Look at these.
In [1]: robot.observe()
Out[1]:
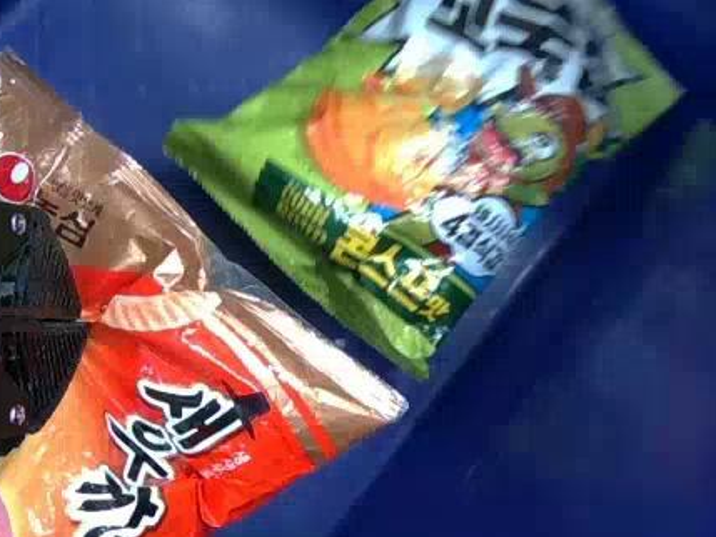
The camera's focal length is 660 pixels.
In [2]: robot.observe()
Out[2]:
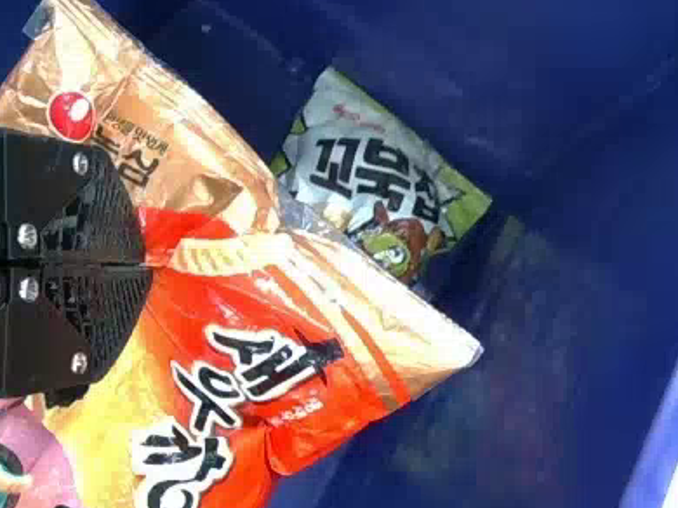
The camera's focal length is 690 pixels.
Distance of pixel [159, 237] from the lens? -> 12.0 cm
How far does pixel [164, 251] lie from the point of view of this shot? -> 12.0 cm
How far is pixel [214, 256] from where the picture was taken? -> 12.0 cm
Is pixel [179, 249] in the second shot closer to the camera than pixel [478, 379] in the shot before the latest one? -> yes
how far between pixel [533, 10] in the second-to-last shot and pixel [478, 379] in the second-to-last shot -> 18.9 cm
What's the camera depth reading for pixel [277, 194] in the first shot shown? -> 31.9 cm
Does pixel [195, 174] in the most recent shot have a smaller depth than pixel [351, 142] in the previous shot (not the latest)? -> yes
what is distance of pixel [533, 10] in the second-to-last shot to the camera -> 34.9 cm
